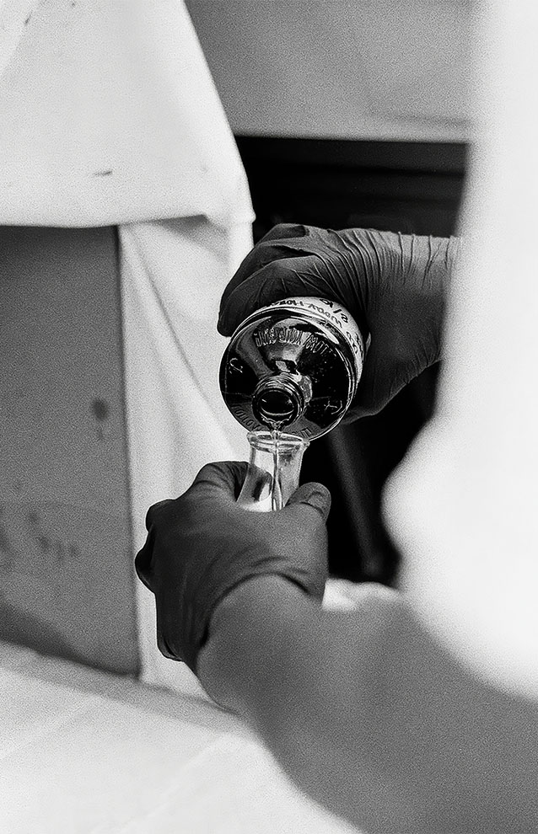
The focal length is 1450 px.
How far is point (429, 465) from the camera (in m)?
0.581
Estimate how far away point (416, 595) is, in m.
0.584
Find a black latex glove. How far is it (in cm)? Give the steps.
Pixel: (363, 288)
Edge pixels: (245, 258), (441, 322)
Size in the image = sqrt((441 - 245)**2 + (322 - 258)**2) = 206 px
Actual size ~ 13.0 cm
Depth = focal length * actual size / size in the image = 1450 * 13.0 / 206 = 91.5 cm
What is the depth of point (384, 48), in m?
1.121
